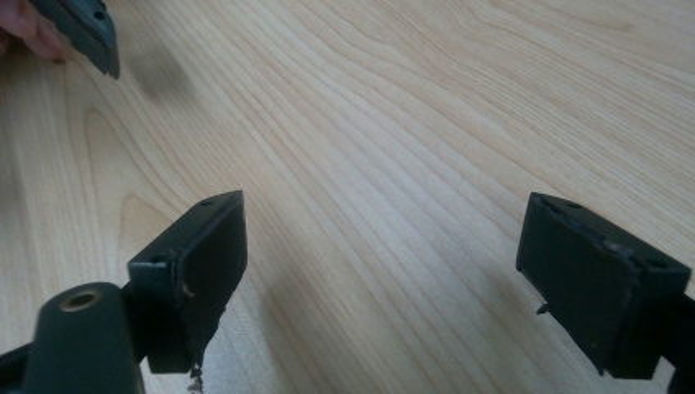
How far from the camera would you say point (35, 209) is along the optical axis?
5.21 inches

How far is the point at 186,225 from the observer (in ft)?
0.218

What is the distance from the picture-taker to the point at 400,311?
0.104 metres

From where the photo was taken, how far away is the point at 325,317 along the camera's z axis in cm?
10.5

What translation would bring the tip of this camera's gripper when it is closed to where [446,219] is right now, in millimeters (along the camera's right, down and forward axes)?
(25, 1, 7)

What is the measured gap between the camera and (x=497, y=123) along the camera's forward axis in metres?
0.140

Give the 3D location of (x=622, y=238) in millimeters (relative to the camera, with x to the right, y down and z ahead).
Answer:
(53, 8, 67)

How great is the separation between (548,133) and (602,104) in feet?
0.096

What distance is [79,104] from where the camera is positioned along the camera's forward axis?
16.2cm

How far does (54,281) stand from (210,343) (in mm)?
60

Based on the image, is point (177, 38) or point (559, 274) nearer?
point (559, 274)

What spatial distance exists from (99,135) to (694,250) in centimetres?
22.0

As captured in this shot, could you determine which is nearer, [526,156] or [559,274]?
[559,274]

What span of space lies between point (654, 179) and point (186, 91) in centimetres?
18.9

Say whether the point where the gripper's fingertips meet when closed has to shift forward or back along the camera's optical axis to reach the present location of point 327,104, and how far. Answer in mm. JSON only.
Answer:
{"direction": "forward", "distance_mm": 39}

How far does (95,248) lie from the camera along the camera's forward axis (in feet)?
0.400

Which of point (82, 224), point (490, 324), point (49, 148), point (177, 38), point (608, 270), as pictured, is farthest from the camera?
point (177, 38)

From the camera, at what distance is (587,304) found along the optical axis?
0.071 m

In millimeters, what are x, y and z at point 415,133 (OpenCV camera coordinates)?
(27, -25, 140)

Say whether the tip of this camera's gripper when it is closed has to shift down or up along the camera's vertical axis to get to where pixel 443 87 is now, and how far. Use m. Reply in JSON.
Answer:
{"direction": "up", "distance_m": 0.053}

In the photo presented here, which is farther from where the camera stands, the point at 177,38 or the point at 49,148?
the point at 177,38

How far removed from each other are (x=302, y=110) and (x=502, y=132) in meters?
0.081

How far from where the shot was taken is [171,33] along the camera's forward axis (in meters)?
0.187

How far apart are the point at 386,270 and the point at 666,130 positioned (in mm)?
120

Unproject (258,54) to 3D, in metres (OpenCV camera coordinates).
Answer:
(-0.043, -0.069, 0.173)

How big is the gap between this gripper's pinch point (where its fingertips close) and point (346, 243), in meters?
0.013

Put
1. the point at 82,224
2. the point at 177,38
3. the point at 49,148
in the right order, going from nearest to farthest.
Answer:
the point at 82,224 < the point at 49,148 < the point at 177,38
